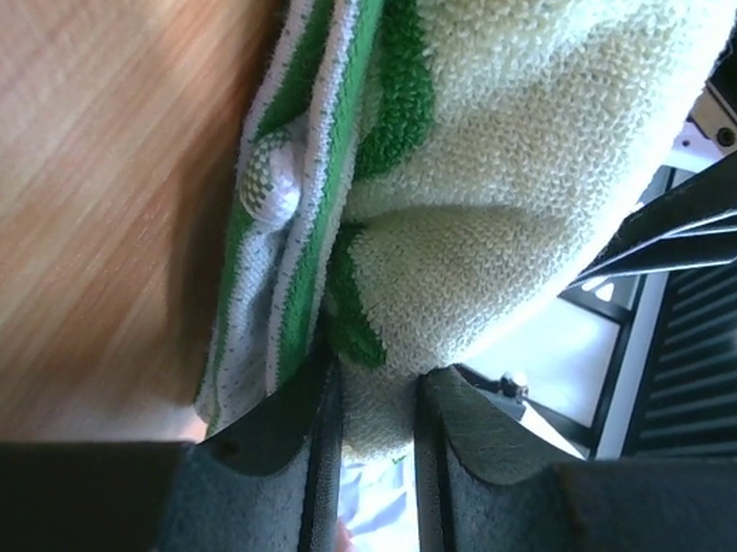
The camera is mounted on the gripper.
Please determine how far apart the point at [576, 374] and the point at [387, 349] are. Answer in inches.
Looks like 84 inches.
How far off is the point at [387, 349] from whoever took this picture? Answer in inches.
Approximately 4 inches.
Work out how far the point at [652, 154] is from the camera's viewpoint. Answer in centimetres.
The depth is 9 centimetres.
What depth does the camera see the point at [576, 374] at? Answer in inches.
I'd say 82 inches.
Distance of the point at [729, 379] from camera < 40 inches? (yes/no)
No.
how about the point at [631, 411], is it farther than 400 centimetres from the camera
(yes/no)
No.
